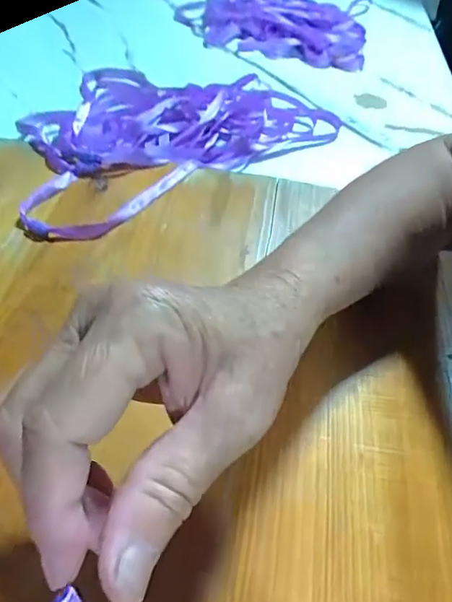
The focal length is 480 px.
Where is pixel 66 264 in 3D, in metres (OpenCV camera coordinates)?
(-0.106, -0.024, 0.322)

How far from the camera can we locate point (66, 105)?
55.2 cm

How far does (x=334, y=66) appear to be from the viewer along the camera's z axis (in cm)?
63.5

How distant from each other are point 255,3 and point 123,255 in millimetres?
536

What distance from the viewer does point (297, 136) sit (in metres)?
0.516

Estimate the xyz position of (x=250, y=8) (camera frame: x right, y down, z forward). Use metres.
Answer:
(0.035, -0.415, 0.685)

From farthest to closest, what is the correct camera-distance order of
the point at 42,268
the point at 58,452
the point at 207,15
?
the point at 207,15 → the point at 42,268 → the point at 58,452

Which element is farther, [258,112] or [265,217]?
[258,112]

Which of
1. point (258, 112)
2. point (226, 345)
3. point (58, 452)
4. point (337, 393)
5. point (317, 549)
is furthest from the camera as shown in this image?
point (258, 112)

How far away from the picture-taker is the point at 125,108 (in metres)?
0.520

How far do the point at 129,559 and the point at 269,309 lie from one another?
3.63 inches

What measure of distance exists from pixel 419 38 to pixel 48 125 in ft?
2.072

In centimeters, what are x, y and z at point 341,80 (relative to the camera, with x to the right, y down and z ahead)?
(15.7, -30.0, 65.7)

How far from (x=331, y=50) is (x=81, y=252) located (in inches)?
19.67

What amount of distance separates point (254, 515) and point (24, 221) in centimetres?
24.9

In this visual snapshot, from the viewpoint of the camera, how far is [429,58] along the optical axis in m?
0.860

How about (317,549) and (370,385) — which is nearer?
(317,549)

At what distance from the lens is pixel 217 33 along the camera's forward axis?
2.224ft

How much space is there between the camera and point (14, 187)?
392mm

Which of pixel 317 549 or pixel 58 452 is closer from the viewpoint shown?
pixel 58 452

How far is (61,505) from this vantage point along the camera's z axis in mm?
128

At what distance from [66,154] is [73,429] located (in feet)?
1.051

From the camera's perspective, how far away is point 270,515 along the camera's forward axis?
23.9 cm
